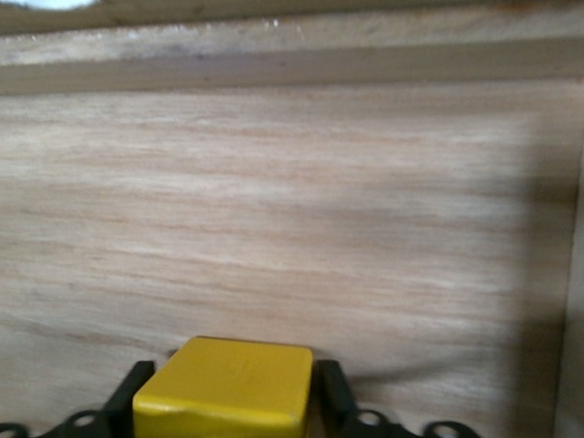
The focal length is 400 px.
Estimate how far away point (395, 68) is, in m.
0.125
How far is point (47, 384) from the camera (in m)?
0.183
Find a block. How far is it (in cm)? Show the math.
Location: (224, 408)
Edge pixels: (133, 413), (308, 413)
Span in pixels = 308 - 133 = 175 px
Real span ≈ 5.0 cm
Distance = focal length * real span / span in pixels = 400 * 5.0 / 175 = 11.4 cm
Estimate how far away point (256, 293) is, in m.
0.157
